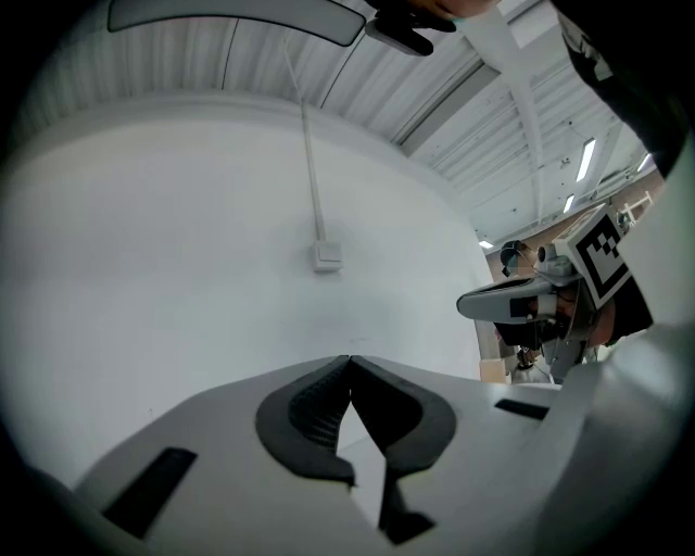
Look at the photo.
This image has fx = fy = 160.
Prompt: How far is the socket at (325, 255) from where the picture was taken?
A) 135 cm
B) 94 cm
C) 46 cm
D) 66 cm
Response: C

Prompt: How far is it from the socket at (325, 255) over to the surface at (238, 240)?
A) 13 cm
B) 24 cm
Response: B

Prompt: The surface at (219, 294) — depth?
A) 148 cm
B) 70 cm
C) 33 cm
D) 15 cm
Response: C

Prompt: Which of the two, the surface at (421, 238) or the surface at (394, 162), is further from the camera?
A) the surface at (394, 162)
B) the surface at (421, 238)
Response: A

Prompt: Estimate how far from the lens the surface at (238, 240) is.
A) 39 cm
B) 80 cm
C) 19 cm
D) 9 cm
Response: A

